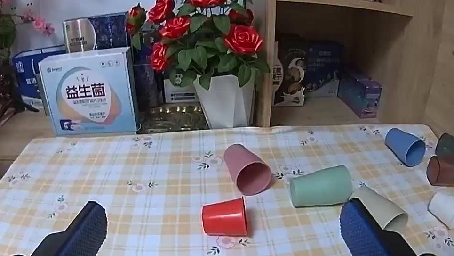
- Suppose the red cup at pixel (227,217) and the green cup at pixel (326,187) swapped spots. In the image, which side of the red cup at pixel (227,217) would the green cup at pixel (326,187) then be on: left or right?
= left
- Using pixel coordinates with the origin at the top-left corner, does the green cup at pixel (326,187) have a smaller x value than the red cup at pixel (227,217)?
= no
